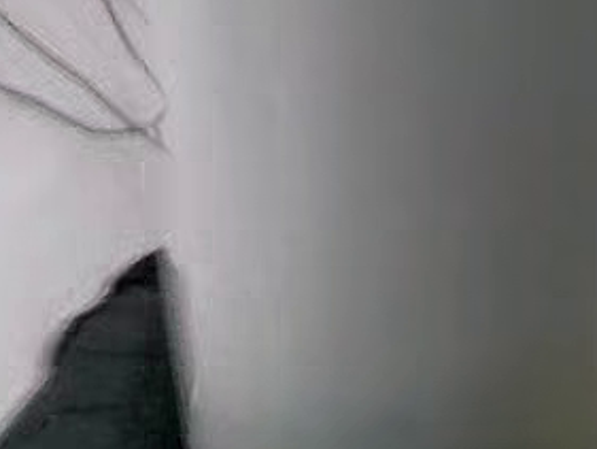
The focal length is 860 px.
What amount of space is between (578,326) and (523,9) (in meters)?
0.020

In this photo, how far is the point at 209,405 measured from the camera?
6.3 cm

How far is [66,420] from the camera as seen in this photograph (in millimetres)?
67

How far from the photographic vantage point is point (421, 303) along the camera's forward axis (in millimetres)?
52

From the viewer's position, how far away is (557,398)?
0.056 meters

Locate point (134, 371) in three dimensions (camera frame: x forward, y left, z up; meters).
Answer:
(0.072, 0.014, -0.012)

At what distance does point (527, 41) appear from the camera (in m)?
0.047

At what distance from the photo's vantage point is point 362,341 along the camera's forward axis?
53 mm

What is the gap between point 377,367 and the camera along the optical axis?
54 millimetres

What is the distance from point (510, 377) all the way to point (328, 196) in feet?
0.054

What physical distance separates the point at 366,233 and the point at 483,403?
14mm

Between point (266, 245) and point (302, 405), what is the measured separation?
11mm

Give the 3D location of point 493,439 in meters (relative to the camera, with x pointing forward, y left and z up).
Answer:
(0.056, -0.013, -0.014)

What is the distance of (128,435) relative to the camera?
0.217 feet
